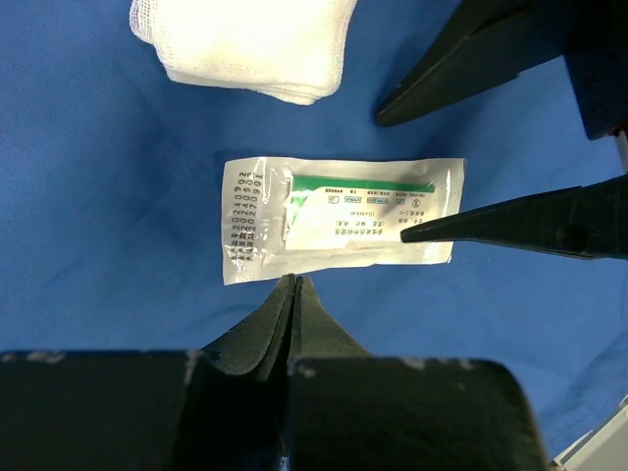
Who's farther from the camera here, pixel (523, 227) or pixel (496, 159)? pixel (496, 159)
What's the length of the vector from pixel (459, 404) to pixel (260, 31) in cm? 14.3
What's the spatial distance between pixel (550, 235) and pixel (496, 159) in cm? 11.3
